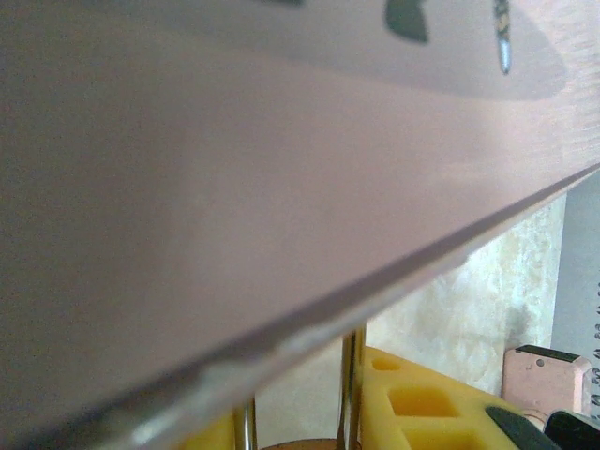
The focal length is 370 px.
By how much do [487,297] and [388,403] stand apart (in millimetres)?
268

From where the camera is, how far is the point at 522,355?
318 mm

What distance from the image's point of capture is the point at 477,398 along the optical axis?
6.5 cm

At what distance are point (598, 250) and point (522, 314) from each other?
278mm

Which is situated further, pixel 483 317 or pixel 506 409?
pixel 483 317

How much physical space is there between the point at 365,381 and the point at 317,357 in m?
0.080

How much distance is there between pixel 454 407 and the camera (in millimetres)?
63

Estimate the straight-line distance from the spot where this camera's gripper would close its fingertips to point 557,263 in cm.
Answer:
52.5

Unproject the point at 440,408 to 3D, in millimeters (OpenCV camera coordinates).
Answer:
(27, 33, 67)

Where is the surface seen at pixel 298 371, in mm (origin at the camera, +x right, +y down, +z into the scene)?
(2, 55, 141)

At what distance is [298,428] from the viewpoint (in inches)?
5.60

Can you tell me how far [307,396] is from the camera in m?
0.145

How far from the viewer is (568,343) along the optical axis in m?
0.515

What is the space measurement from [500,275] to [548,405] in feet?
0.358

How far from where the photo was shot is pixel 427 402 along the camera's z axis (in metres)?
0.071

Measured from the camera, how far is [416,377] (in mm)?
73

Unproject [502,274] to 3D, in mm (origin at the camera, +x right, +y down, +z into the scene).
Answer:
(182, 40, 319)

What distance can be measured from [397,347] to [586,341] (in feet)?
1.564

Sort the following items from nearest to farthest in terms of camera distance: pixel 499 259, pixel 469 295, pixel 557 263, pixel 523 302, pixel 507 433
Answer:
pixel 507 433 → pixel 469 295 → pixel 499 259 → pixel 523 302 → pixel 557 263

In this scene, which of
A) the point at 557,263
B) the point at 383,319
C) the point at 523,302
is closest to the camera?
the point at 383,319

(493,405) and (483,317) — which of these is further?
(483,317)

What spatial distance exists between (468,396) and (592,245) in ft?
2.068

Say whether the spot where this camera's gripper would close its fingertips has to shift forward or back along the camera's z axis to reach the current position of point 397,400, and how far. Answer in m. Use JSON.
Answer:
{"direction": "back", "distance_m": 0.022}

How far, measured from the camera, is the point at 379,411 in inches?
2.42

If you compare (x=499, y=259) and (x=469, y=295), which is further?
(x=499, y=259)

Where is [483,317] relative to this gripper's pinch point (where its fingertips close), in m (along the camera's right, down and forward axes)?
(0.147, 0.035, 0.192)
